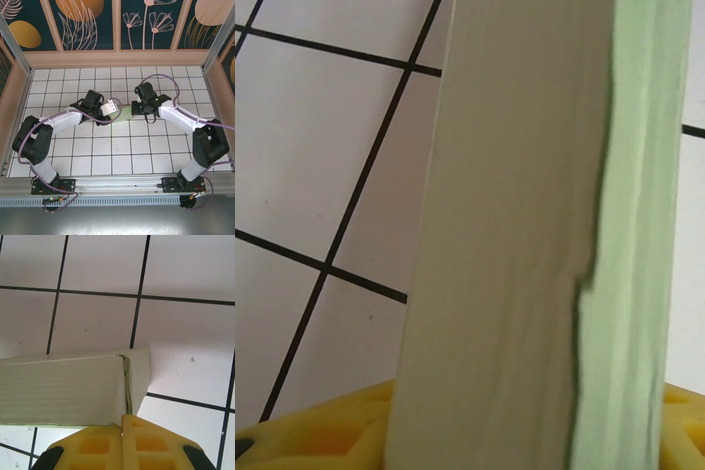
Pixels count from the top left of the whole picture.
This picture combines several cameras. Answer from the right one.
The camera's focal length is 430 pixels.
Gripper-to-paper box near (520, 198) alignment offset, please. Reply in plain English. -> Adjust 0.1 centimetres left and 5.0 centimetres up.
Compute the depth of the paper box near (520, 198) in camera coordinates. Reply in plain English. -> 6.3 centimetres or so.
